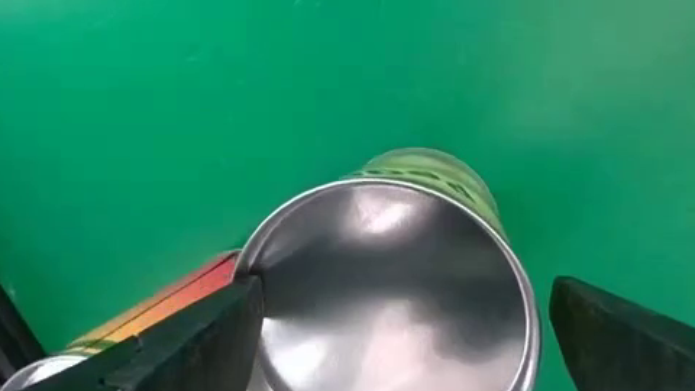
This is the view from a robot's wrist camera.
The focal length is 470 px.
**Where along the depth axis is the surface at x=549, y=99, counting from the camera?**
About 6.7 inches.

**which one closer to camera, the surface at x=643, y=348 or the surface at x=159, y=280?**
The surface at x=643, y=348.

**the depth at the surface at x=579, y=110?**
About 6.6 inches.

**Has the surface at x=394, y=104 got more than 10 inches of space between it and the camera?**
No.

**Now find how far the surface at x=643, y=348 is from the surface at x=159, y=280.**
About 7.9 inches.

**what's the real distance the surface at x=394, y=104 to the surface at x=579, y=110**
About 2.7 inches.

